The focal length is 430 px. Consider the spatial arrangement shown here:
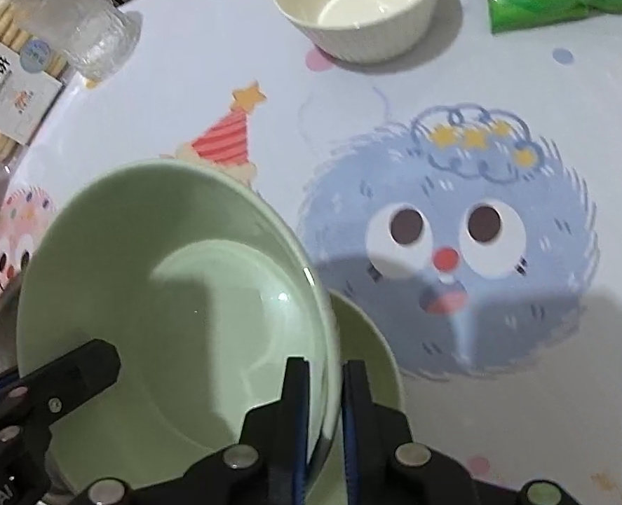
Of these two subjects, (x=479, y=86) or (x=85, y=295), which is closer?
(x=85, y=295)

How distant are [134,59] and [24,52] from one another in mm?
140

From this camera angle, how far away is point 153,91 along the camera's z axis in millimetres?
351

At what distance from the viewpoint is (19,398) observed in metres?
0.103

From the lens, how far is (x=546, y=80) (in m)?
0.236

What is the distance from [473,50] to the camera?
0.258m

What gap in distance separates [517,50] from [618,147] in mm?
95

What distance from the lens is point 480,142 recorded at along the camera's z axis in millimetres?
243

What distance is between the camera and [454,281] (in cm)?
23.4

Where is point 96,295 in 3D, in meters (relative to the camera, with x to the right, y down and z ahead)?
(-0.081, 0.016, 0.149)

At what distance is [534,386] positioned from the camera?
206 millimetres

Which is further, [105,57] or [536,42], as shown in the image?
[105,57]

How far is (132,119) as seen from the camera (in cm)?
35.3

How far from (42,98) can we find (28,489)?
0.459 meters

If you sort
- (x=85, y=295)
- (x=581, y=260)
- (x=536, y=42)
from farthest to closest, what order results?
(x=536, y=42)
(x=581, y=260)
(x=85, y=295)

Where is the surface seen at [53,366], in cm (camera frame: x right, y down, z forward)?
(-8.6, 3.7, 12.2)

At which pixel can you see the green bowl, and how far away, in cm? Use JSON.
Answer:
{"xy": [172, 300], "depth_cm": 16.5}

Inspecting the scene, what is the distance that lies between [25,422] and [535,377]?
9.25 inches
